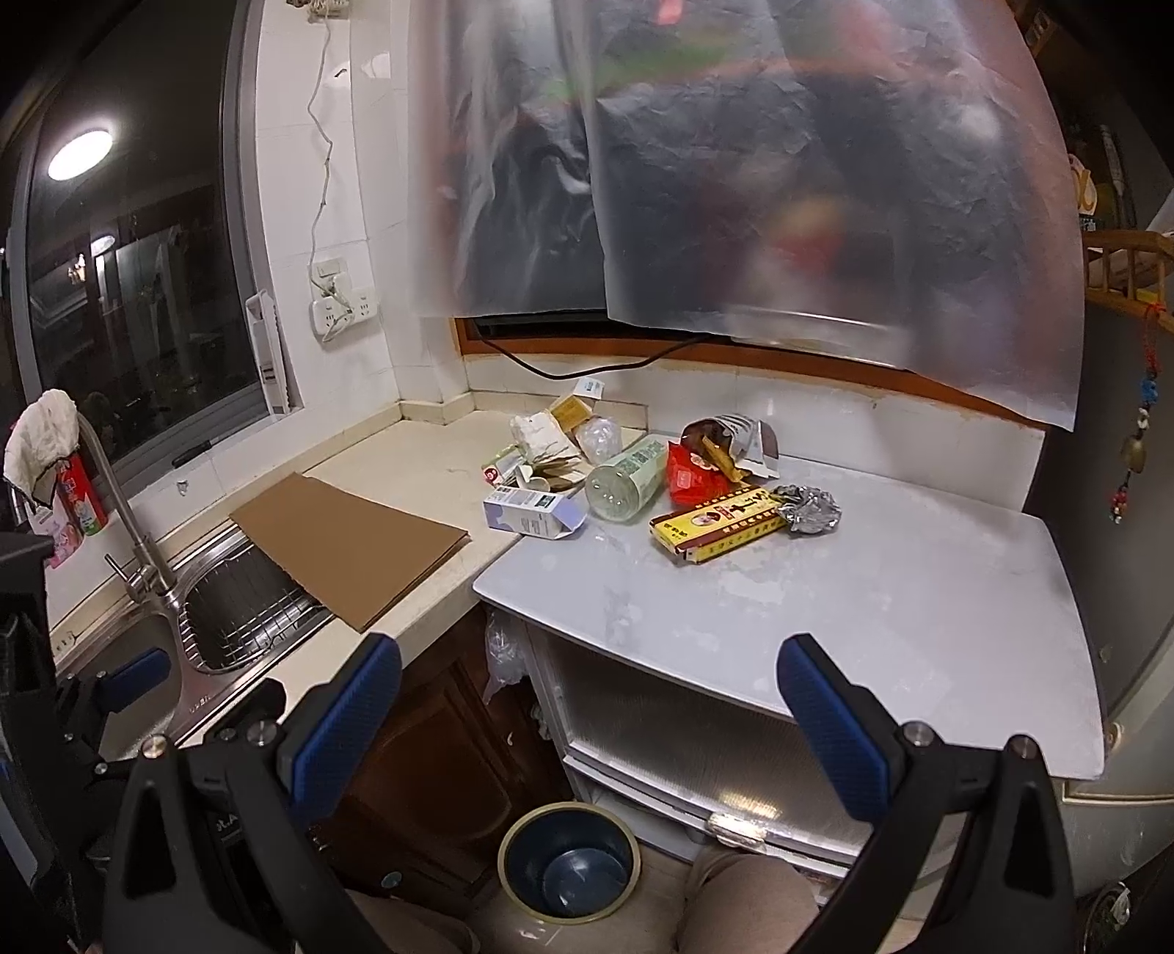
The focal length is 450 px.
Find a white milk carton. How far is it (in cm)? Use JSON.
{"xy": [533, 512], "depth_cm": 47.2}
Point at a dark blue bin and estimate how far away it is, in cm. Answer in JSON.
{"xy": [569, 859], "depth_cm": 73.2}
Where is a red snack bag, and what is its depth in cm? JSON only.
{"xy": [694, 474], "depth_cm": 50.9}
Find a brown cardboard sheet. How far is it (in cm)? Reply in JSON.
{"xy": [349, 540], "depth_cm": 50.6}
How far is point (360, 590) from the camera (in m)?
0.421
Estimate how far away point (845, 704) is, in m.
0.077
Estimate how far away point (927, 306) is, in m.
0.337
